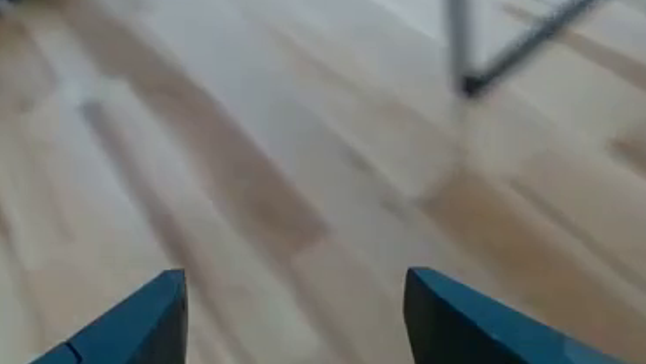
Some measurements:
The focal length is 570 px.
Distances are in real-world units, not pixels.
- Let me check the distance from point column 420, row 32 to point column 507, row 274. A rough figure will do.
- As the crow flies, point column 420, row 32 to point column 507, row 274 is 18 cm.
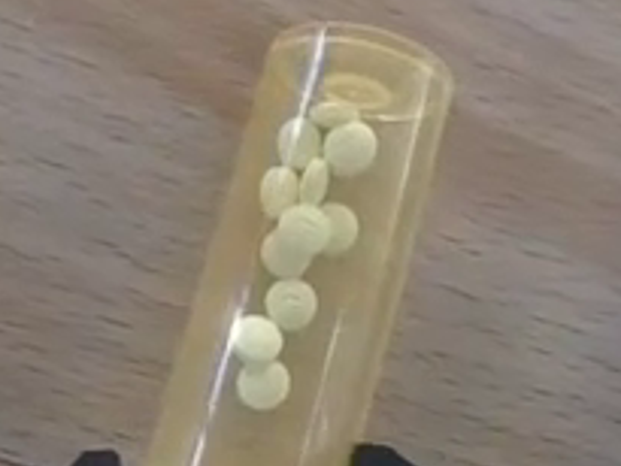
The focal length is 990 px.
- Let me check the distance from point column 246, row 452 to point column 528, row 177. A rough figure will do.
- As the crow flies, point column 246, row 452 to point column 528, row 177 is 6 cm.
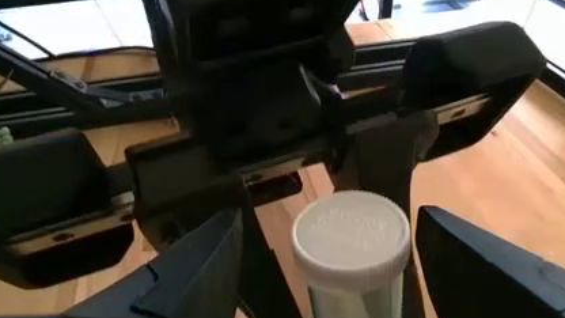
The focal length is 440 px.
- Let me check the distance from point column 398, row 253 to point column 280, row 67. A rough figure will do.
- As the crow flies, point column 398, row 253 to point column 280, row 67 is 8 cm.
